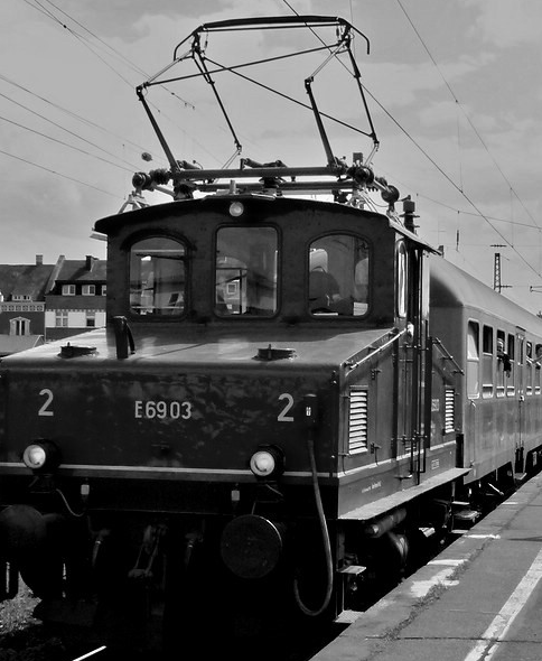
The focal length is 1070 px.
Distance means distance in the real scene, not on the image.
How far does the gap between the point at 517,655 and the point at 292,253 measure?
3.50 metres

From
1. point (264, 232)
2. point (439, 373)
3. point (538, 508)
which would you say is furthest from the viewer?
point (538, 508)

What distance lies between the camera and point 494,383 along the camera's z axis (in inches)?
575

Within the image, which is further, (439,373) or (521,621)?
(439,373)

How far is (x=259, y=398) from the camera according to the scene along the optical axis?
7640 mm

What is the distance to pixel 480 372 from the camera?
13.5 m

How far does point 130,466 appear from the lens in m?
7.82

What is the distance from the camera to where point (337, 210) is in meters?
8.62

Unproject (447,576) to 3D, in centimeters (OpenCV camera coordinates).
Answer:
(153, 213, 935)

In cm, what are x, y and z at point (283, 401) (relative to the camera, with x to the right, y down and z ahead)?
(9, 50, 760)

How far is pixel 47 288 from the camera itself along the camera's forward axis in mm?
38561

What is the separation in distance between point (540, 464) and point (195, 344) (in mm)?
16366

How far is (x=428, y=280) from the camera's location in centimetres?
1002

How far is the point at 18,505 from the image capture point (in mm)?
7745

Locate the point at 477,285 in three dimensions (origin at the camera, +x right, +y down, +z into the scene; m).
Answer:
(2.75, -0.60, 14.26)

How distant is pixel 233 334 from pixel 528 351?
11025 mm

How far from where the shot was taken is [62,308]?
131ft

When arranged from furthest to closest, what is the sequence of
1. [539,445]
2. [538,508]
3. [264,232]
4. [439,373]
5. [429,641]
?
[539,445] > [538,508] > [439,373] > [264,232] > [429,641]

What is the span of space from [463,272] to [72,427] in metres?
6.88

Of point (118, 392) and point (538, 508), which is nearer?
point (118, 392)

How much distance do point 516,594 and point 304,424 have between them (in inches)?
99.1

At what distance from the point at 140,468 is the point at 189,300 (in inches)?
66.1

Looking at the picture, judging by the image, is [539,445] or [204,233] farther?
[539,445]
